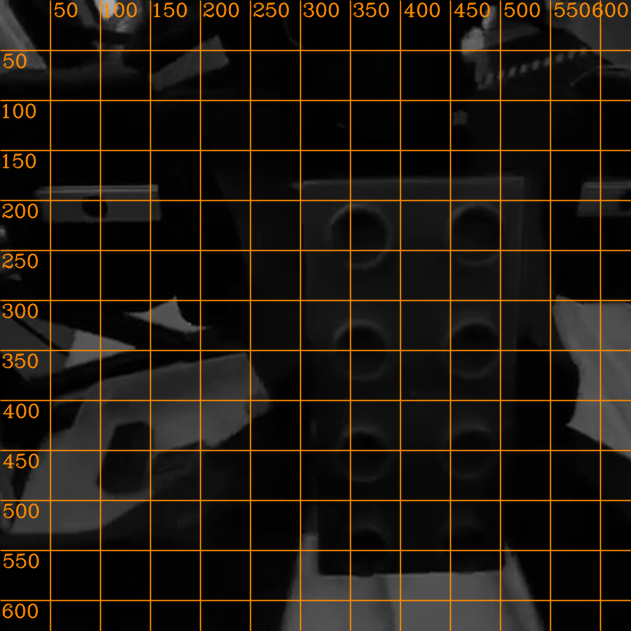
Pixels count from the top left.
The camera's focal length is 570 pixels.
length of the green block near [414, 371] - 2.5in
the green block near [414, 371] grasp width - 1.2in
